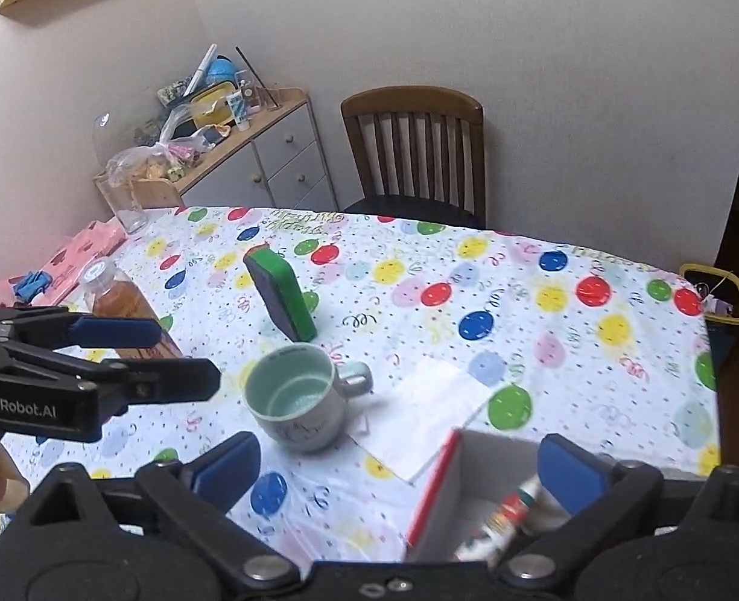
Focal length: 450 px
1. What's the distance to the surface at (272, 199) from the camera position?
48.3 inches
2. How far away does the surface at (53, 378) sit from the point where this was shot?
4.8 inches
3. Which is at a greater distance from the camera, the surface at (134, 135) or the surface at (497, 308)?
the surface at (134, 135)
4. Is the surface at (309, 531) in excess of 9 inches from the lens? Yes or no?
yes
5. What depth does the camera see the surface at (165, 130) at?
38.5 inches
